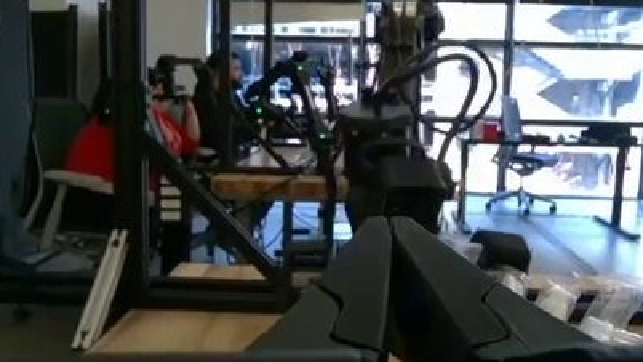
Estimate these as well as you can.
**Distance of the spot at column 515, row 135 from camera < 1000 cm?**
Yes

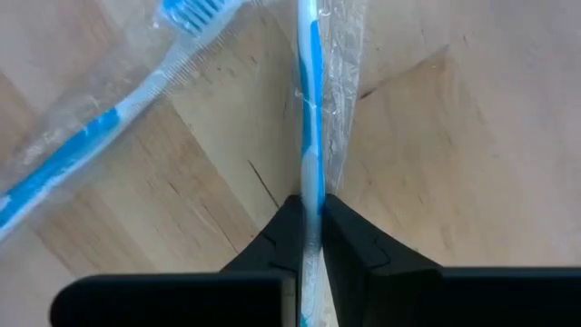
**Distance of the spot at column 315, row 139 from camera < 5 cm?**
No

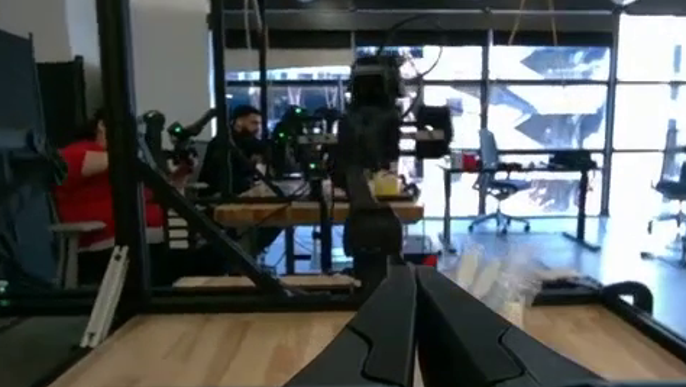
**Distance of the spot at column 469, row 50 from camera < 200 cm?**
No

